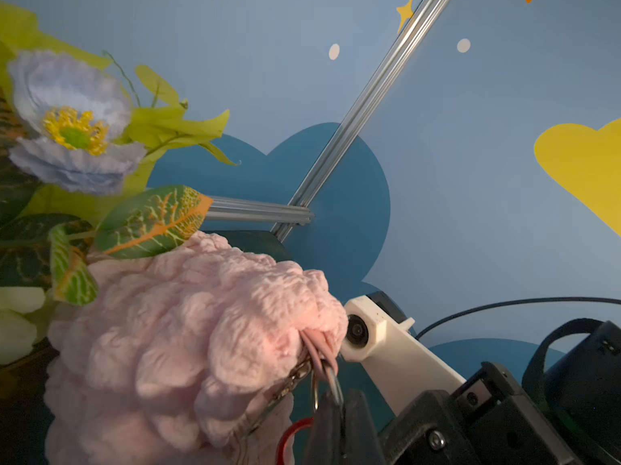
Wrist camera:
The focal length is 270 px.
In the gripper's frame, the pale blue flower sits relative to its pointing line, up or down, at 3 in up.
Compared with the fingertips, the pale blue flower sits off to the side by 5 in to the left.
